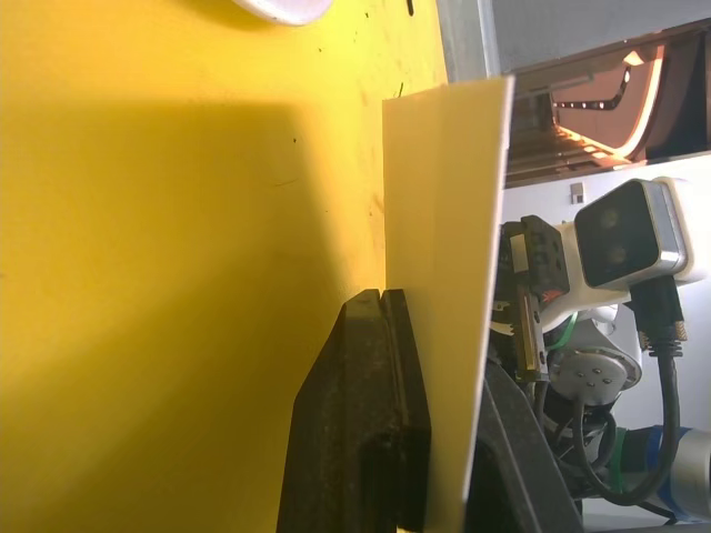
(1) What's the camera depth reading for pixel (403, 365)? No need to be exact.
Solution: approx. 67 mm
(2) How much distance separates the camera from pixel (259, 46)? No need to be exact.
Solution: approx. 102 mm
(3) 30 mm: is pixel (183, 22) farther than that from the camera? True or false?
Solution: true
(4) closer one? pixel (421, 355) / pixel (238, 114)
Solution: pixel (421, 355)
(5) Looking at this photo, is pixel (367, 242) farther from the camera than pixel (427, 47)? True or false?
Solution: false
